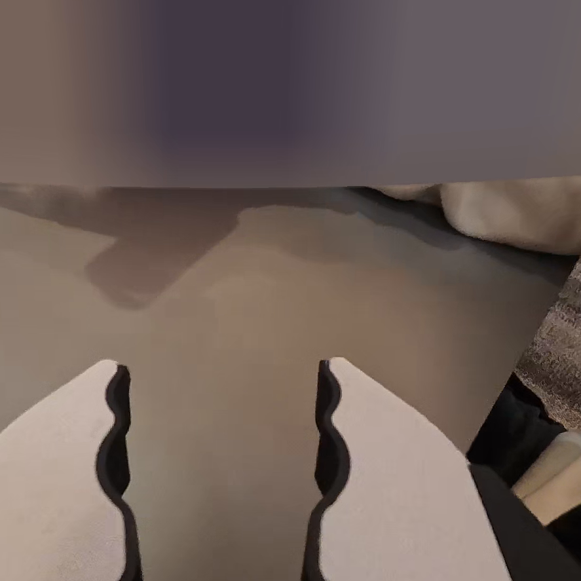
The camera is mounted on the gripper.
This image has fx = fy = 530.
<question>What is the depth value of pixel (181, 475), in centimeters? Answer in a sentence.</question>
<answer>Measured from the camera, pixel (181, 475) is 23.1 cm away.</answer>
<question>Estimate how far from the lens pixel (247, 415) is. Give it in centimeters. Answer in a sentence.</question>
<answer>From the lens, pixel (247, 415) is about 26.5 cm away.</answer>
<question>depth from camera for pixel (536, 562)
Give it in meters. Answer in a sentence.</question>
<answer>The distance from the camera to pixel (536, 562) is 0.072 m.</answer>
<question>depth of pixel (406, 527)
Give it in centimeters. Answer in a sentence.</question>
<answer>The z-distance from the camera to pixel (406, 527) is 7.6 cm.</answer>
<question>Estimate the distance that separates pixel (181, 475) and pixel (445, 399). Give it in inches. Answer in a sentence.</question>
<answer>Pixel (181, 475) and pixel (445, 399) are 6.3 in apart.</answer>
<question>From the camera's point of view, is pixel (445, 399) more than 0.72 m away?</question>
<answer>nope</answer>
